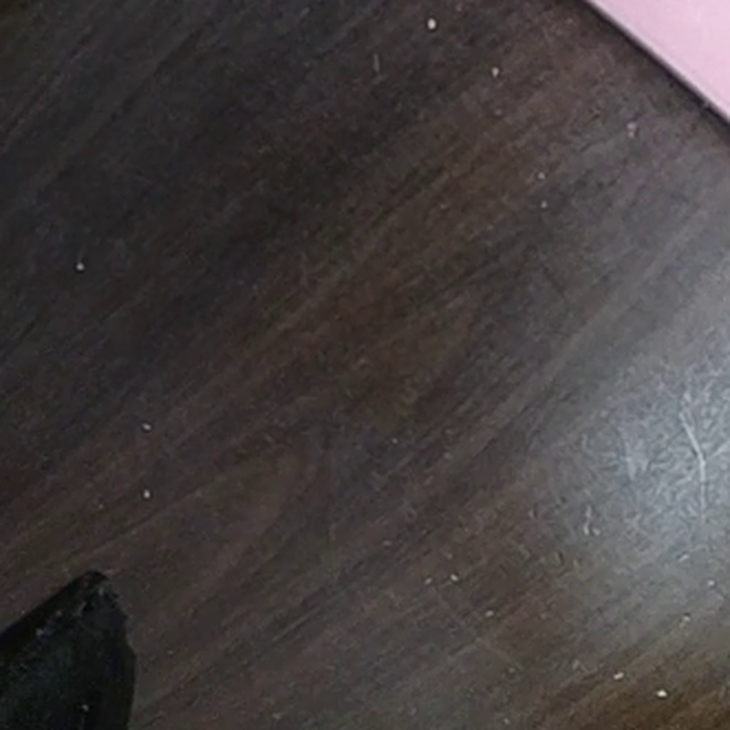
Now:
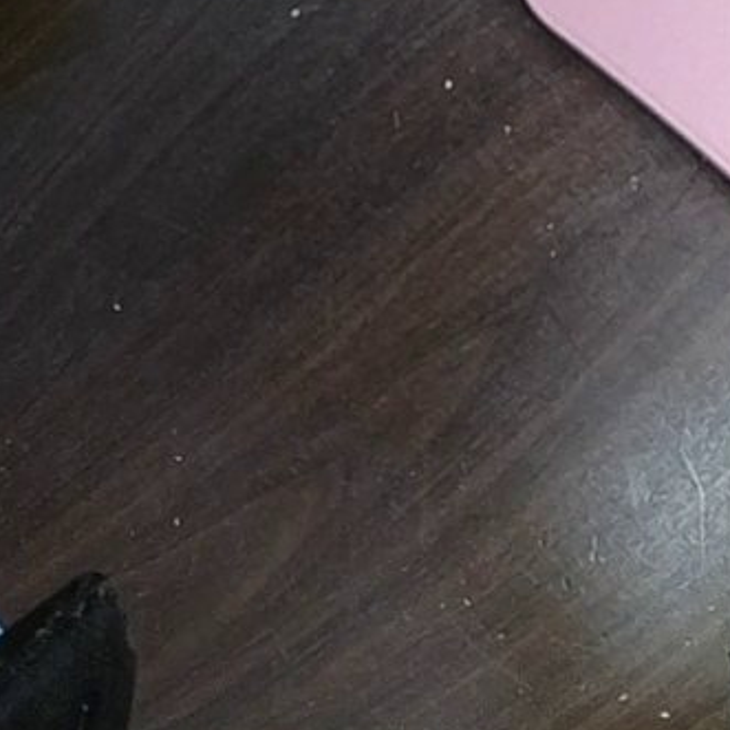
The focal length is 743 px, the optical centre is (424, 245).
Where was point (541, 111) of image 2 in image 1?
[531, 52]
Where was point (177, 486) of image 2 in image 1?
[146, 456]
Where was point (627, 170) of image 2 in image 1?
[623, 116]
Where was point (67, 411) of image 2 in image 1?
[30, 378]
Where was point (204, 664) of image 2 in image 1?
[179, 643]
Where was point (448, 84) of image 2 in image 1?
[432, 24]
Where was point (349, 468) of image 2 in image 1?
[327, 436]
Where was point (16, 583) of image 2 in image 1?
out of view
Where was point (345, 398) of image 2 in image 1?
[322, 360]
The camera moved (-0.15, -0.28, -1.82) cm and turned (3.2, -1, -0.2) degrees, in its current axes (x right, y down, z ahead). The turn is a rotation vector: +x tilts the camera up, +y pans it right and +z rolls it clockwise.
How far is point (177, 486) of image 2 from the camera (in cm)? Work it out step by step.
Match in image 1: (146, 456)
Lens distortion: too large to triangulate
Estimated depth ~ 26.4 cm
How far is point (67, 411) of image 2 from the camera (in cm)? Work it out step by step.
Match in image 1: (30, 378)
Lens distortion: too large to triangulate
Estimated depth ~ 26.6 cm
